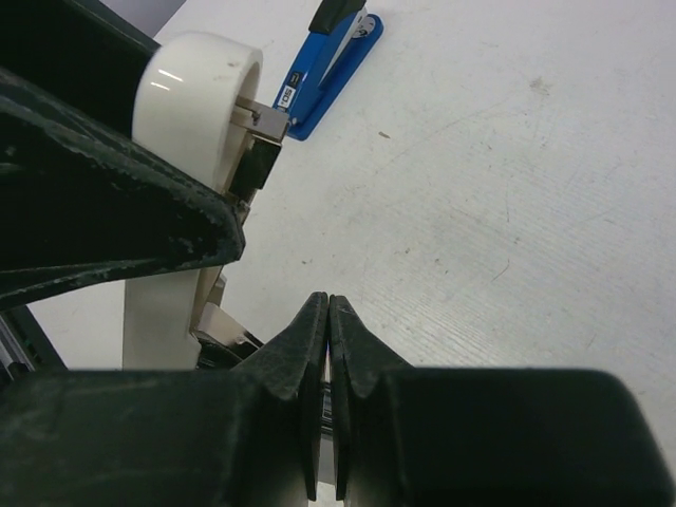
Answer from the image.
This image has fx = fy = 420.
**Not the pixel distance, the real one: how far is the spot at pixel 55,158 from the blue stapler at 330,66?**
36.3 cm

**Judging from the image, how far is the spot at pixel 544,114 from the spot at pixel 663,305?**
16.1 cm

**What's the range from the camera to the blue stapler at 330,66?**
38.7 cm

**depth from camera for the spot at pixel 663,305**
24.7 cm

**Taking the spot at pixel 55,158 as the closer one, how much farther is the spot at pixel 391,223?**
26.6 cm

